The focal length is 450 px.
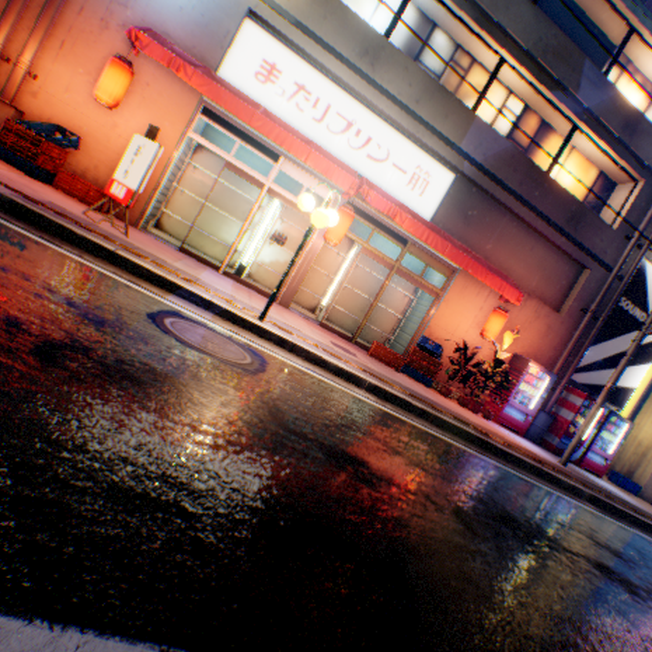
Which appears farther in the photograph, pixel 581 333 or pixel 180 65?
pixel 581 333

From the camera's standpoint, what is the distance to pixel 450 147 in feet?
37.8

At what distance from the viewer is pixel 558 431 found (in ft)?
42.2

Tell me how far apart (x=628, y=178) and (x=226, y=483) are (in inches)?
593

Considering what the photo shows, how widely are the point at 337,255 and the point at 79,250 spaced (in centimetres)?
807

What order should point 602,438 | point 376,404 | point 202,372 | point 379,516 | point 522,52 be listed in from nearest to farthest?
point 379,516 → point 202,372 → point 376,404 → point 522,52 → point 602,438

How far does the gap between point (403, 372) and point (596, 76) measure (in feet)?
31.6

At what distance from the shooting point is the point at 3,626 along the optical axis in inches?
49.3

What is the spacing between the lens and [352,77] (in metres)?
10.8

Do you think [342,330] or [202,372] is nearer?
[202,372]

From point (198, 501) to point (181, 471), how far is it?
0.24m

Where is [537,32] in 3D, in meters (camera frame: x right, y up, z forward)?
(5.47, 7.50, 11.37)

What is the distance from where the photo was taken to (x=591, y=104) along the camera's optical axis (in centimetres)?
1196

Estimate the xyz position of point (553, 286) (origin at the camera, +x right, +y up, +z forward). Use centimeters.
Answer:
(695, 118, 1309)

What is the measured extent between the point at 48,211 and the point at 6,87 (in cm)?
478

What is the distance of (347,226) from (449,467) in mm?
6781

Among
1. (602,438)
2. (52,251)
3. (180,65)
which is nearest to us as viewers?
(52,251)

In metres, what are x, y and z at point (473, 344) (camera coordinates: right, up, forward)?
(4.31, -0.55, 12.66)

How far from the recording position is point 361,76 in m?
10.9

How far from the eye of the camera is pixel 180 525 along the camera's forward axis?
1980 millimetres

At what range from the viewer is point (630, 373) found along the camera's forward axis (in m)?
13.6

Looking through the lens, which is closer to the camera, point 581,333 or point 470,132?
point 470,132

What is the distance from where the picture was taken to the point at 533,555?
3875 millimetres
